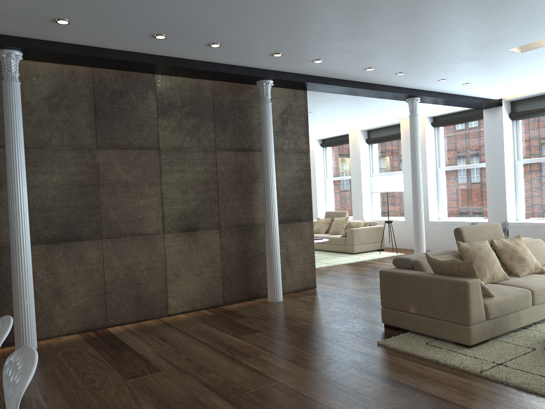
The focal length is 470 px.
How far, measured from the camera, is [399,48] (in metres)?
5.41

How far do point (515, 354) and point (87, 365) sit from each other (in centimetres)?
355

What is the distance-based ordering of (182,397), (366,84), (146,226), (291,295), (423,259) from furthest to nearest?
1. (366,84)
2. (291,295)
3. (146,226)
4. (423,259)
5. (182,397)

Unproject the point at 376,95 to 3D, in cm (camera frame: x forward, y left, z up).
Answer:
(745, -163, 172)

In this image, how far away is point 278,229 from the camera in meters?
6.58

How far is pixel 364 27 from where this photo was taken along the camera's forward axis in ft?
15.3

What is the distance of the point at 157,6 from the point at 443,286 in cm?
340

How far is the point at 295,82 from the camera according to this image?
6351 mm

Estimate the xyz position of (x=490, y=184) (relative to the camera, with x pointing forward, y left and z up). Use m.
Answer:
(9.26, -4.28, 0.39)

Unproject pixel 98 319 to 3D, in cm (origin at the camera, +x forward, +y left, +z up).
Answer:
(522, 192, -127)

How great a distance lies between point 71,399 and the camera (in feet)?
11.0

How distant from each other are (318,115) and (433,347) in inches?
253

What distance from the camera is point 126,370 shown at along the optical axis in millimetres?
3900

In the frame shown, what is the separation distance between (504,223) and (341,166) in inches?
219

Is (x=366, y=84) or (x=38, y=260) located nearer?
(x=38, y=260)

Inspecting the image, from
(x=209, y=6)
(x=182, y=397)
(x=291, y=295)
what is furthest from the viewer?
(x=291, y=295)

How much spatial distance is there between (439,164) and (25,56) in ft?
28.3

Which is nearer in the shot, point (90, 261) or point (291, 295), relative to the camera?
point (90, 261)

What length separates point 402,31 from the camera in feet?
15.9

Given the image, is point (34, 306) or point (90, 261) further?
point (90, 261)

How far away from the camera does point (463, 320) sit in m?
3.97

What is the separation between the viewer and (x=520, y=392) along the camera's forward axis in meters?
3.11

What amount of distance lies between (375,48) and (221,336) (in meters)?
3.57
